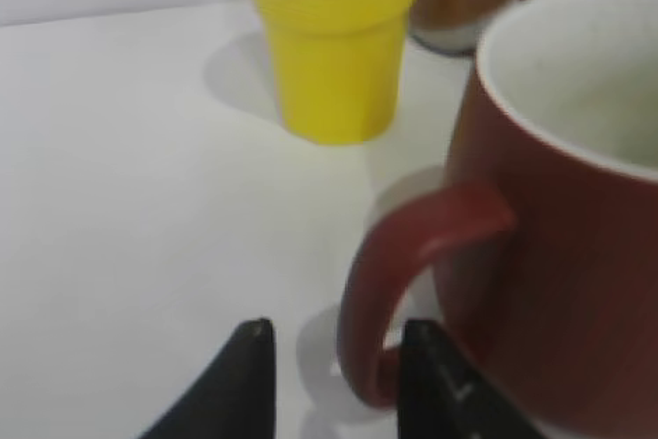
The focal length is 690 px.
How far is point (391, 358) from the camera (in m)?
0.168
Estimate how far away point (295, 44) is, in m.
0.241
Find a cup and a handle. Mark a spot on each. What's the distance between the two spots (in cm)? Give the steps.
Cup: pixel (590, 235), depth ≈ 13.0 cm
Handle: pixel (460, 216), depth ≈ 14.0 cm
Gap across the image ≈ 2.3 cm
Depth gap = 14.0 − 13.0 = 1.0 cm
Distance = √(gap across the image² + depth gap²) = √(2.3² + 1.0²) = 2.5 cm
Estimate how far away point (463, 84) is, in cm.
29.9
